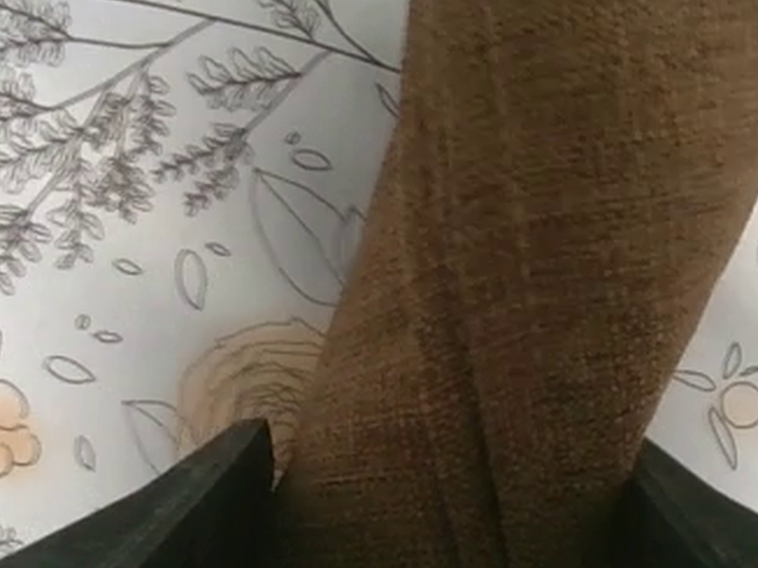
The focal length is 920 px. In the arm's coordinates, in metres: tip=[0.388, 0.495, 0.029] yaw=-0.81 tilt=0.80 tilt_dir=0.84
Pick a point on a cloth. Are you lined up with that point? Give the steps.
Cloth: at (610, 75)
Going straight down, the gripper lands at: (429, 442)
Error right in the image: about 0.024 m
Error up in the image: about 0.052 m
Image right, in the arm's axes = (cos(yaw), sin(yaw)) = (cos(-0.81), sin(-0.81)) = (0.689, -0.724)
Image up, in the arm's axes = (-sin(yaw), cos(yaw)) = (0.724, 0.689)
Move = error right * image right + error up * image up = 0.024 * (0.689, -0.724) + 0.052 * (0.724, 0.689) = (0.054, 0.018) m
Target = tip + move = (0.388, 0.495) + (0.054, 0.018) = (0.442, 0.513) m
Length of the move = sqrt(0.054^2 + 0.018^2) = 0.057 m
Lined up (within 0.02 m)? 0.057 >= 0.02, so no
